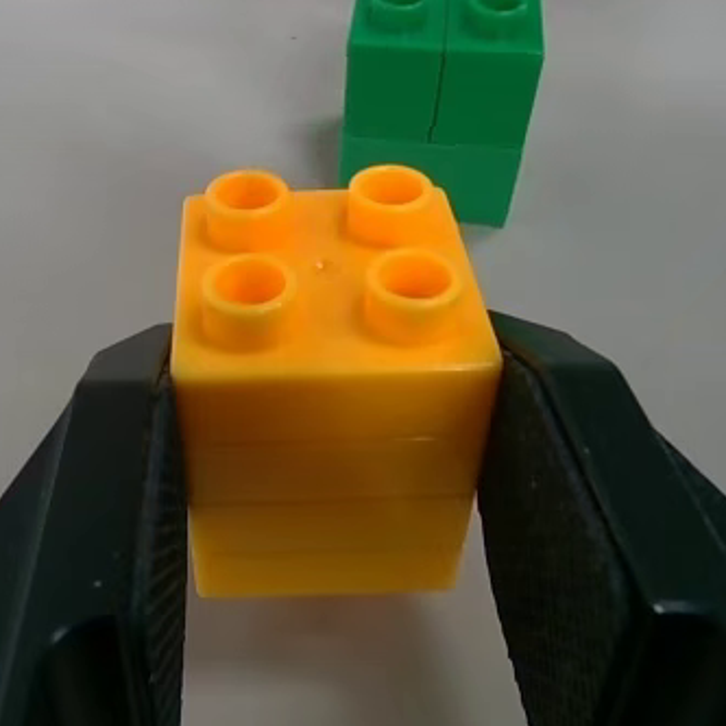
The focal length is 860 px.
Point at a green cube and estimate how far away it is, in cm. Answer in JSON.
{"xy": [400, 11], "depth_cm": 14.3}
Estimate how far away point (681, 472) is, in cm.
6.4
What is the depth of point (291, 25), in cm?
20.1
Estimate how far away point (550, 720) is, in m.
0.070
